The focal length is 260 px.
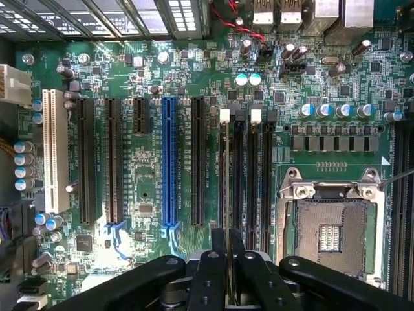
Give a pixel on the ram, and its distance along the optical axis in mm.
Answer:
(226, 195), 183 mm

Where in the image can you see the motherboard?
[148,168]

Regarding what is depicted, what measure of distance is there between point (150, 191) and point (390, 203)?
0.570 feet

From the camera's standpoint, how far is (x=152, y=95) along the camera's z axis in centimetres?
18.5

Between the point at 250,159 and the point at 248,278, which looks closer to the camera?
the point at 248,278

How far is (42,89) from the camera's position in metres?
0.172

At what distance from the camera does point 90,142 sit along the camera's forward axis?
0.183 m

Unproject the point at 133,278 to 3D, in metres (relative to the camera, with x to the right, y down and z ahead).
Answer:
(-0.025, 0.041, 0.088)

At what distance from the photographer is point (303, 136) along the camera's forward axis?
17.9cm

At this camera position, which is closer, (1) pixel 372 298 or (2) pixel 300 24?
(1) pixel 372 298

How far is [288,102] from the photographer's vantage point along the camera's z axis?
18.1 cm

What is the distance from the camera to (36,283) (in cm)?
19.0

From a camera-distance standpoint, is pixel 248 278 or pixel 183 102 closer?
pixel 248 278

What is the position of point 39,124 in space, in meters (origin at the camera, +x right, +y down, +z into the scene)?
(-0.120, -0.025, 0.181)

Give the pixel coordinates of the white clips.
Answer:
(223, 115)

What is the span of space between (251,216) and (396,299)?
111mm

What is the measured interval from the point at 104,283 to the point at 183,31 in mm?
153

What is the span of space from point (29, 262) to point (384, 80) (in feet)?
0.945

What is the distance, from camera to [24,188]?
0.596ft

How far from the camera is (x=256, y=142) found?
0.180 metres
